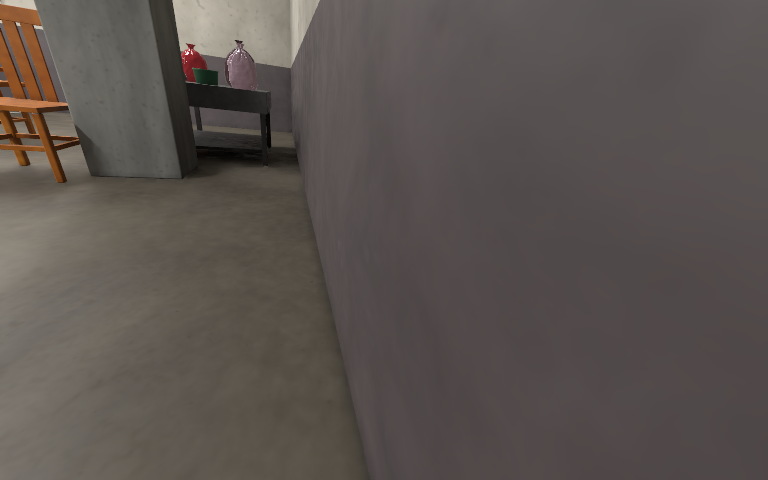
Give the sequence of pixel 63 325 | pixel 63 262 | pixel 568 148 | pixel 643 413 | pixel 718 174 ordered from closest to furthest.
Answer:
1. pixel 718 174
2. pixel 643 413
3. pixel 568 148
4. pixel 63 325
5. pixel 63 262

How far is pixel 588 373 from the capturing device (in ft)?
0.434

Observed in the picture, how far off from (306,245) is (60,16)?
1.689 m

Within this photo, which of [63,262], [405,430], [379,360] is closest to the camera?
[405,430]

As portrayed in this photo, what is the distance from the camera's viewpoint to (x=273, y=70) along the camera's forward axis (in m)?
4.160

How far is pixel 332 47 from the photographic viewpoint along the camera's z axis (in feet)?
2.500

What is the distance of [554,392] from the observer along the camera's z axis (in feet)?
0.492

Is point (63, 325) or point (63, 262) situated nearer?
point (63, 325)

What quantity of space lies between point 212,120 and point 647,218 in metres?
5.169

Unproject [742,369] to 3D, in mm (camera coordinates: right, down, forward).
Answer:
(109, 39, 87)

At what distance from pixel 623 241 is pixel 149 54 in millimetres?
2250

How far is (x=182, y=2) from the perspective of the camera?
3577 mm

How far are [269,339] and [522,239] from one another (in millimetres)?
775

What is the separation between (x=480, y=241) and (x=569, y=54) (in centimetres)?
11.4

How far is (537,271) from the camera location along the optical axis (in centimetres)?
15.8

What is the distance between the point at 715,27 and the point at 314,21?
137.7cm

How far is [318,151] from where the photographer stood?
114.1 cm

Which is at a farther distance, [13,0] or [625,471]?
[13,0]

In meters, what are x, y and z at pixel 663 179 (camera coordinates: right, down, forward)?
(0.102, -0.022, 0.104)

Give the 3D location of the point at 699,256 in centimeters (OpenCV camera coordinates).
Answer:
(10.5, 0.6, 9.6)

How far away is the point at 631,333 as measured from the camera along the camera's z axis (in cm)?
11.5

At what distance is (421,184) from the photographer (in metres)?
0.289

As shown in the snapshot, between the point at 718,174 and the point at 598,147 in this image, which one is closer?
the point at 718,174
